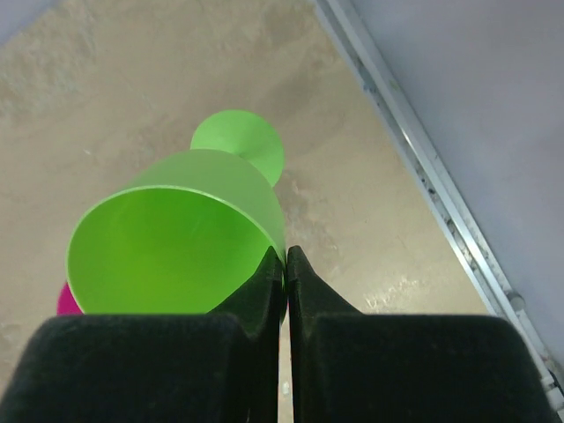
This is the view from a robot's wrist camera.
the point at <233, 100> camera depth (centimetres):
36.5
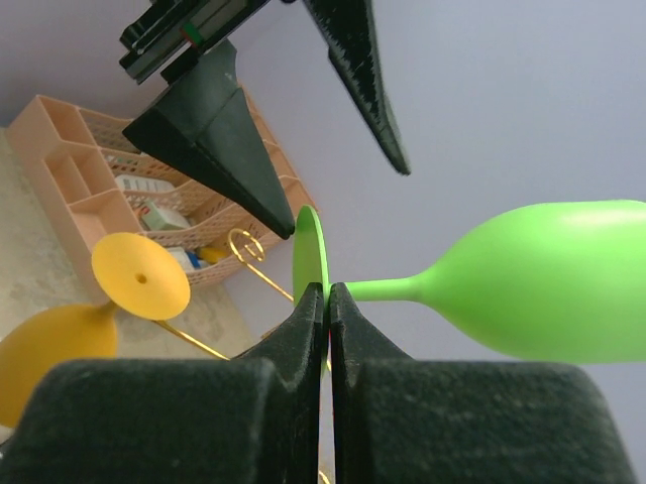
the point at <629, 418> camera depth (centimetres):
64.8
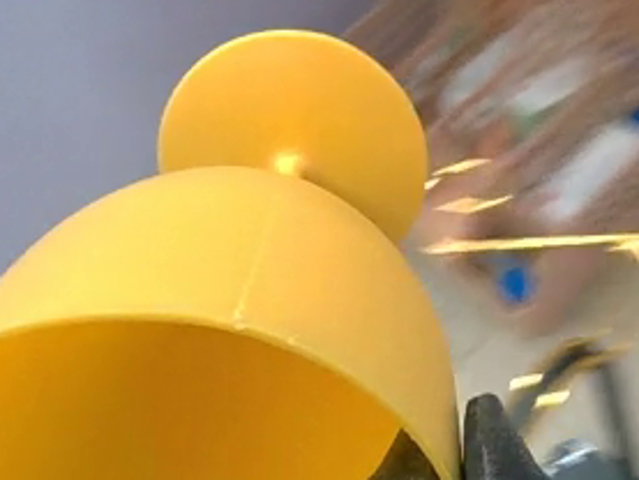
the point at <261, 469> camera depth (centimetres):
17.1
